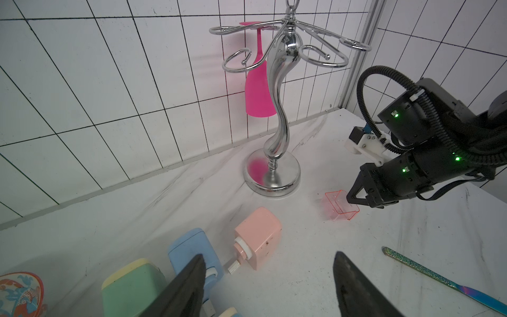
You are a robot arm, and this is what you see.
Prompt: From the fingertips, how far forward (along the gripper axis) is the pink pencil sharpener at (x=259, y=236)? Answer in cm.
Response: Approx. 12.5 cm.

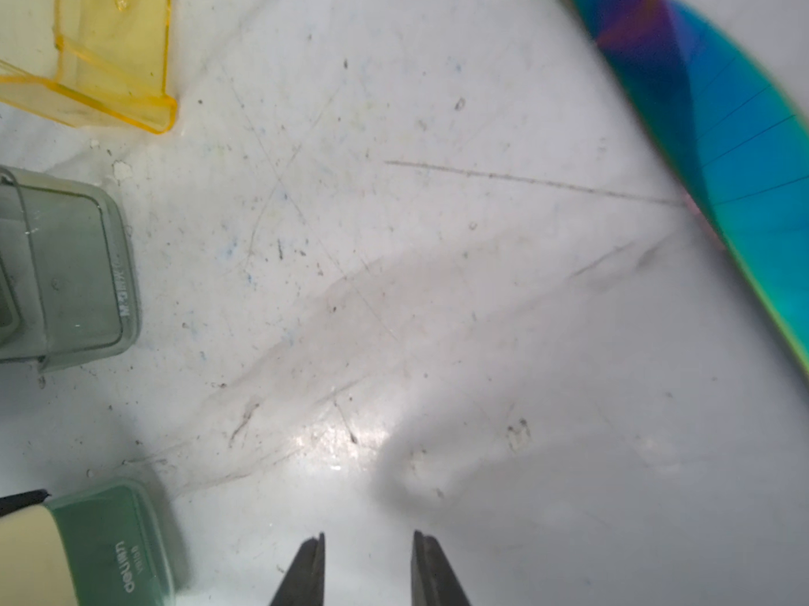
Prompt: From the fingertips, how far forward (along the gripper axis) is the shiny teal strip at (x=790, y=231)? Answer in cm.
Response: Approx. 1.0 cm.

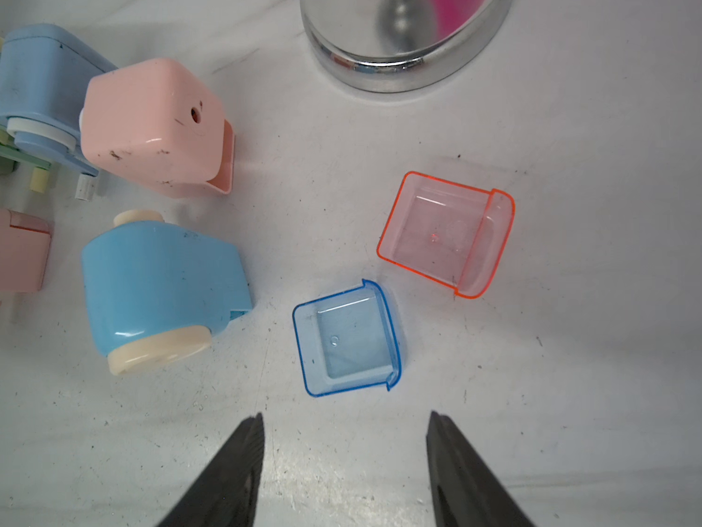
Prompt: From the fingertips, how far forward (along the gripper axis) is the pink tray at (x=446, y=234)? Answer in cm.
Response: Approx. 12.3 cm.

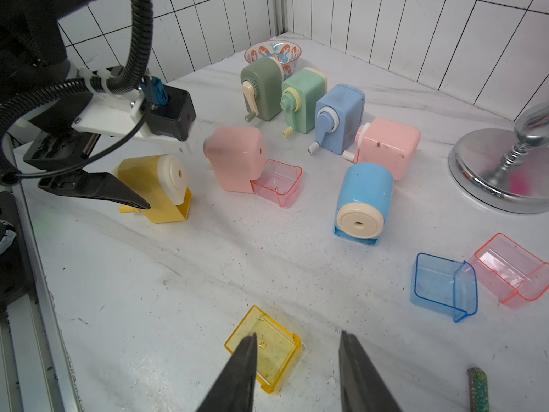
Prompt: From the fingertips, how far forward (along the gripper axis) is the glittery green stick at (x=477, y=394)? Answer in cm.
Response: Approx. 6.2 cm.

